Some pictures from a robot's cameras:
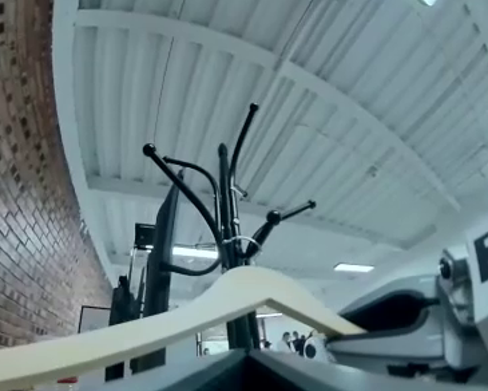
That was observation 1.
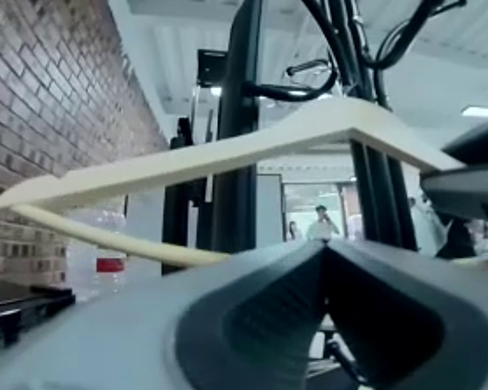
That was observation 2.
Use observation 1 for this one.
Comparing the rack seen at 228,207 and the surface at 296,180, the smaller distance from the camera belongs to the rack seen at 228,207.
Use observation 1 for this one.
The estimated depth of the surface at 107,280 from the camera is 95 inches.
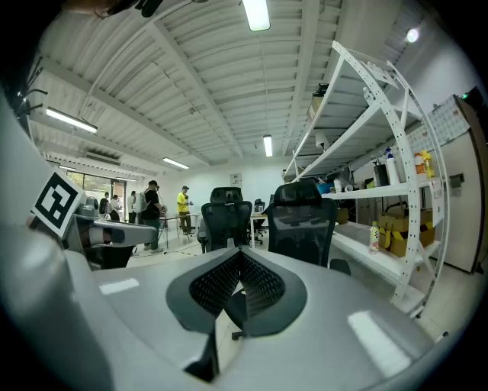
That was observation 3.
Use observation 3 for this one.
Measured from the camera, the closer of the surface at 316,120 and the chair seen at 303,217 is the chair seen at 303,217.
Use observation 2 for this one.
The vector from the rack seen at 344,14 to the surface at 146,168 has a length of 11 inches.
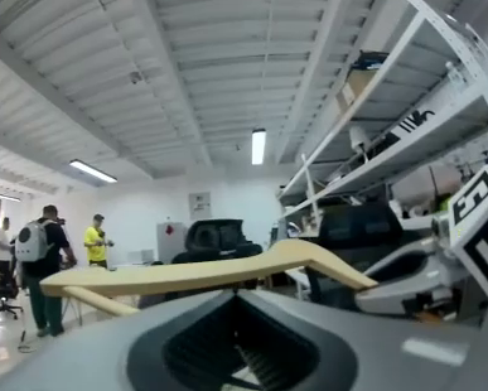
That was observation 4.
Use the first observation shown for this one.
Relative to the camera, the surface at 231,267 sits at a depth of 12 inches.
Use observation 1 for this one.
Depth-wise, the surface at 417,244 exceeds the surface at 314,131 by 58 inches.
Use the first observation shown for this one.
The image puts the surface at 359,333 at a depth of 5 inches.
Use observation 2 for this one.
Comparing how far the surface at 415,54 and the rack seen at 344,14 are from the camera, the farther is the surface at 415,54.
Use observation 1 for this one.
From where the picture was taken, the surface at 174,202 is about 18 inches away.
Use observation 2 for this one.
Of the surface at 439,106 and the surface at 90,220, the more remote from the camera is the surface at 439,106.
